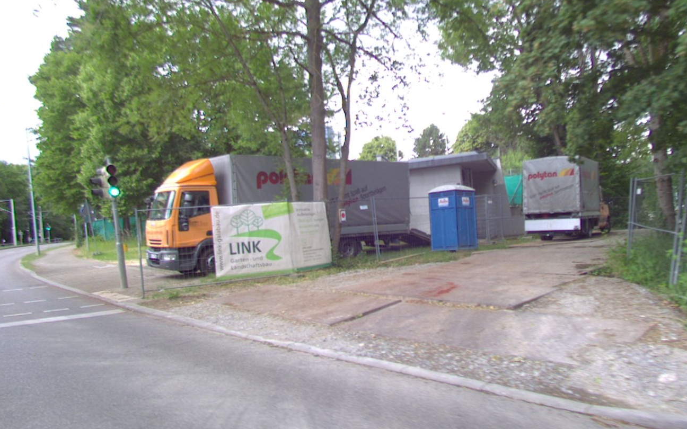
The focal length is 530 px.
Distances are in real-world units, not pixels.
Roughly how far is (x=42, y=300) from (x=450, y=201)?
11564 mm

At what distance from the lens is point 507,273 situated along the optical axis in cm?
1040

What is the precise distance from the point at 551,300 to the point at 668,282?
1.58 metres

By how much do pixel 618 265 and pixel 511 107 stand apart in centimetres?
508

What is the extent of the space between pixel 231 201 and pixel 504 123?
1955 centimetres

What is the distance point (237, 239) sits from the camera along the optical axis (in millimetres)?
12915

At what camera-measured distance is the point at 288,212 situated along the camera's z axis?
13296mm

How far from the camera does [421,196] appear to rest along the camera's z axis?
81.3 feet

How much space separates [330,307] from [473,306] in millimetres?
2360

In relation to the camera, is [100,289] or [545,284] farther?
[100,289]

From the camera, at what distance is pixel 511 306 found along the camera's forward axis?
733 cm

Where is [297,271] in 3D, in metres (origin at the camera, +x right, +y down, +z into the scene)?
(-1.11, 1.37, 13.19)

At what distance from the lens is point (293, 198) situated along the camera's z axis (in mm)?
15025

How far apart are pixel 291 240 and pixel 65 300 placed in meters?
5.33

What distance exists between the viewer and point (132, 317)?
990cm

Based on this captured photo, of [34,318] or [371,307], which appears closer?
[371,307]

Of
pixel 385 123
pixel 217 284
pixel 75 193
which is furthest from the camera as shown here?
pixel 75 193

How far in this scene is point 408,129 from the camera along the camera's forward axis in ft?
58.3

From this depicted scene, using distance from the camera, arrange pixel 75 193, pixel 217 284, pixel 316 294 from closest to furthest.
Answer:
pixel 316 294
pixel 217 284
pixel 75 193

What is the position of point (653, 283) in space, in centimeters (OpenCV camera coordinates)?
(498, 107, 808)

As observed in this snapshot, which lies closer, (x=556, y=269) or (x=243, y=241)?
(x=556, y=269)

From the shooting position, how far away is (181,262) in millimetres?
15130

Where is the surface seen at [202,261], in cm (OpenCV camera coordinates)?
(-398, 130, 1539)
